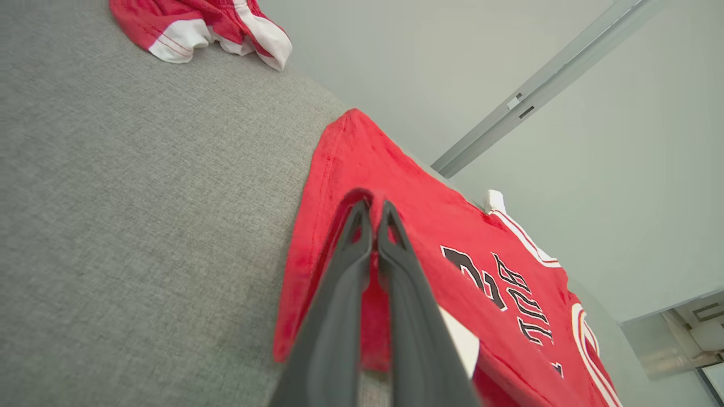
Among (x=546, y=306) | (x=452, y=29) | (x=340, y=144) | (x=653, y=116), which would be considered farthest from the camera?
(x=653, y=116)

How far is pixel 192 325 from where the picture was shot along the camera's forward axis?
11.7cm

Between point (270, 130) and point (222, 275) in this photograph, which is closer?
point (222, 275)

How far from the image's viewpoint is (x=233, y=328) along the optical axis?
125mm

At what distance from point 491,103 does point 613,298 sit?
925mm

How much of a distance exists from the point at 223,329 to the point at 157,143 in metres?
0.11

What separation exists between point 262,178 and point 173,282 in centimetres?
8.2

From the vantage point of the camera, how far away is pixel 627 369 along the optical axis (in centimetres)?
39.9

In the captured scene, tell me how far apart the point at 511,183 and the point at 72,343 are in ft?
2.68

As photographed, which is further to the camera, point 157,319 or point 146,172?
point 146,172

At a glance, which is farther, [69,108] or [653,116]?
[653,116]

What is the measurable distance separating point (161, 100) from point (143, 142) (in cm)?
4.1

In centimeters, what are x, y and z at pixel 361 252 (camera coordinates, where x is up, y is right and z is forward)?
(-1.7, 0.0, 8.0)

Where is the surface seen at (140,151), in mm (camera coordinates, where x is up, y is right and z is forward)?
(24, -119, 146)

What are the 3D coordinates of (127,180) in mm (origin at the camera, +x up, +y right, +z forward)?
(7, -116, 134)

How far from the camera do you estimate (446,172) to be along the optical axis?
736 mm

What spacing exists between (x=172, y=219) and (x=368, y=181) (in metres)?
0.15

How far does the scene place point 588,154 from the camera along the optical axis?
2.131 feet

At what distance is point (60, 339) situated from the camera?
3.58 inches

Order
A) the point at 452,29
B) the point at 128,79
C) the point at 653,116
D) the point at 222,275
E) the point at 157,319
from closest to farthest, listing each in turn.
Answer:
1. the point at 157,319
2. the point at 222,275
3. the point at 128,79
4. the point at 452,29
5. the point at 653,116

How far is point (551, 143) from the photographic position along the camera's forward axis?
2.124ft

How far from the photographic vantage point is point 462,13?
1.671ft

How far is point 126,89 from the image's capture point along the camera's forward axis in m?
0.16
